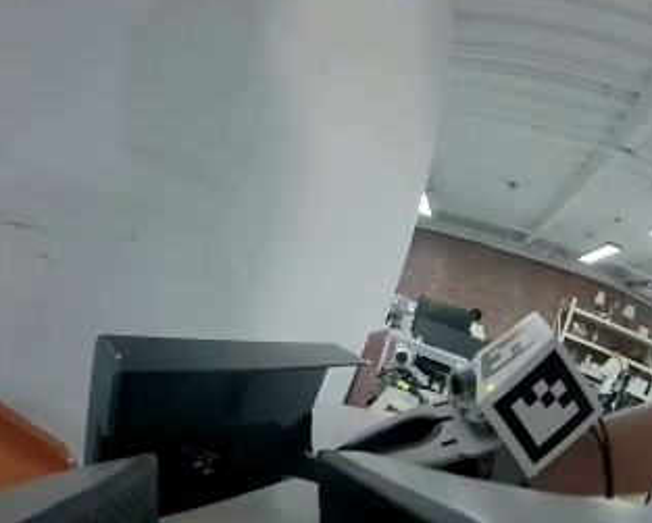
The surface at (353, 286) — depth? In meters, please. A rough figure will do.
0.97 meters from the camera.

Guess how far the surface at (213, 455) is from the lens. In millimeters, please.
It's about 229 millimeters away.

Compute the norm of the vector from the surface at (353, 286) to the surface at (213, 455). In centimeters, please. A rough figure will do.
Roughly 76 centimeters.

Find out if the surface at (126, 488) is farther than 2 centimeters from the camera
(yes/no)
Yes

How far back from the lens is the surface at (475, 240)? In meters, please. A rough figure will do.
About 4.81 meters.

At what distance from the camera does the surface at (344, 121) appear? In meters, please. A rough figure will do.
The camera is 0.64 meters from the surface at (344, 121).

